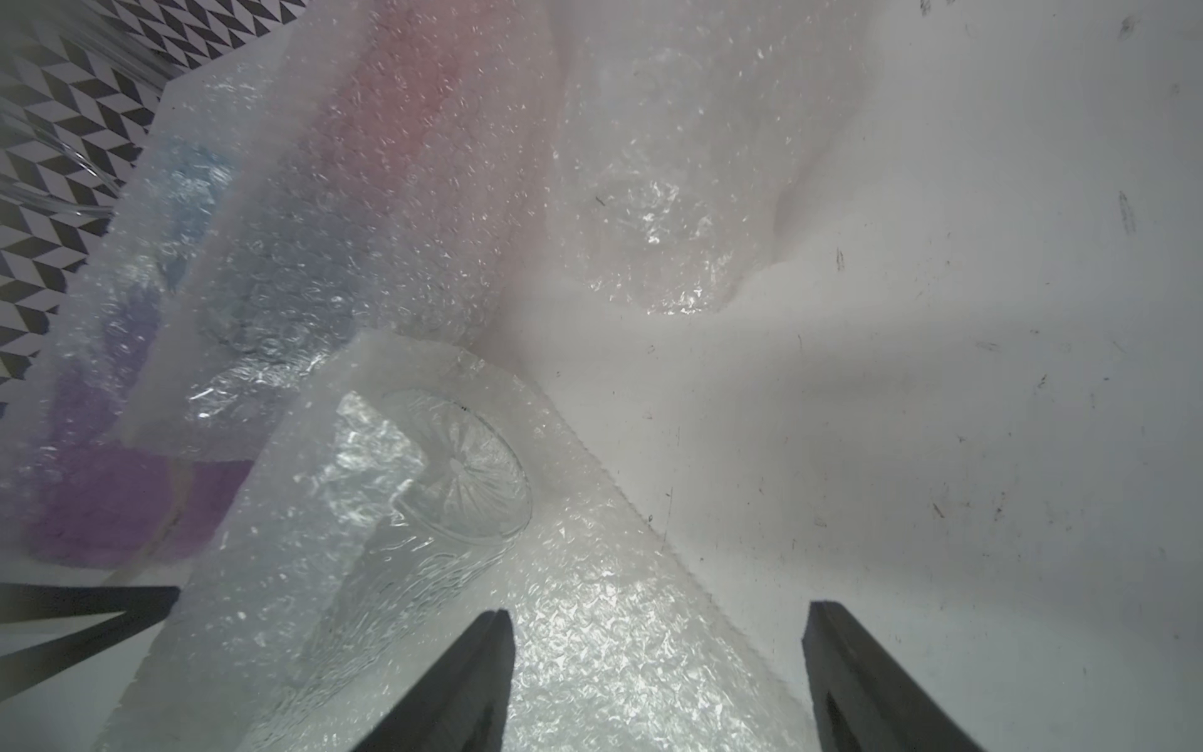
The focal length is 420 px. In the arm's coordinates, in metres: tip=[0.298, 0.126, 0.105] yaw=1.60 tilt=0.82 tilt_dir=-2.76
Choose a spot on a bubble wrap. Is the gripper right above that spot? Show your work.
Bubble wrap: pixel (302, 270)
Spot straight below the gripper: (698, 579)
Error right in the picture ≈ -0.172 m
Error up in the picture ≈ 0.129 m
Picture right, in the arm's axes = (cos(yaw), sin(yaw)) = (cos(1.60), sin(1.60)) = (-0.029, 1.000)
Picture up, in the arm's axes = (-sin(yaw), cos(yaw)) = (-1.000, -0.029)
Move = error right × picture right + error up × picture up = -0.172 × (-0.029, 1.000) + 0.129 × (-1.000, -0.029) = (-0.124, -0.176) m
Goal = tip + move = (0.298, 0.126) + (-0.124, -0.176) = (0.174, -0.050) m
Length of the move = √((-0.124)² + (-0.176)²) = 0.215 m
Lined up (within 0.02 m)? 0.215 ≥ 0.02, so no
